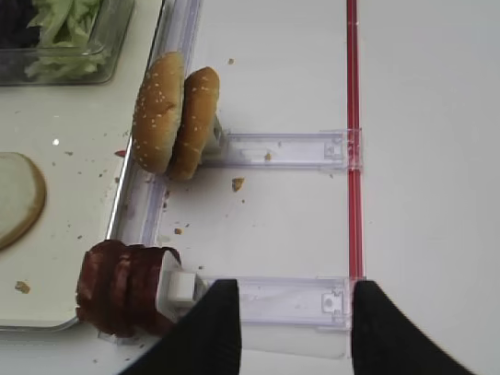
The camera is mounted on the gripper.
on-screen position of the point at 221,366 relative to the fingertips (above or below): below
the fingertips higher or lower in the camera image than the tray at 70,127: lower
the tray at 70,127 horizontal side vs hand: left
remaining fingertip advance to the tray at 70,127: 30.8 cm
